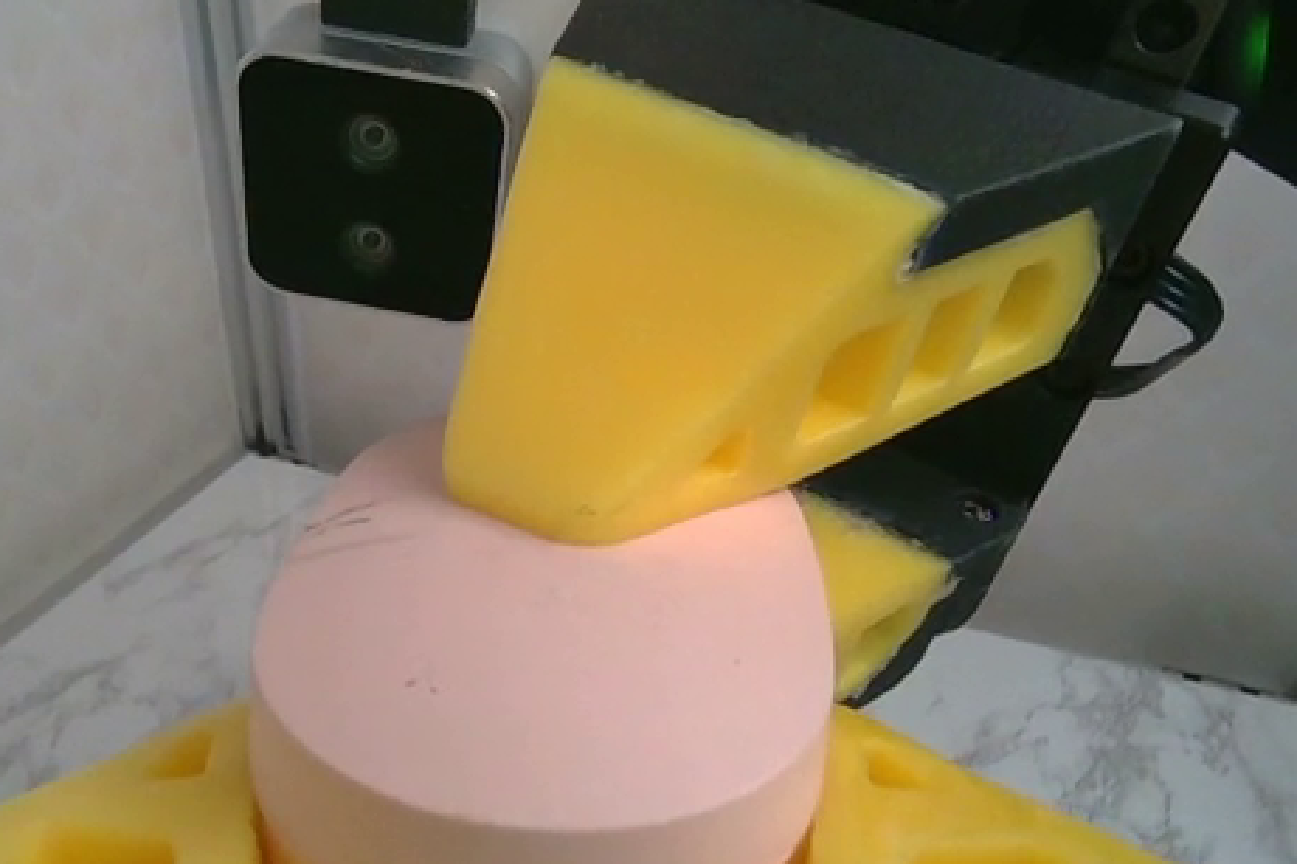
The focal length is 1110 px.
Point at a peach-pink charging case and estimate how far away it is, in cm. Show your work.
Pixel: (541, 755)
Endpoints: (257, 702), (811, 813)
Apparent span = √((811 - 257)² + (813 - 702)²) = 565 px
Physical span ≈ 3.5 cm
Depth = focal length × physical span / apparent span = 1110 × 3.5 / 565 = 6.9 cm
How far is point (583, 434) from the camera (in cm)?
8.0
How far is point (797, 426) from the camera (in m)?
0.086
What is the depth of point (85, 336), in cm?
69.8
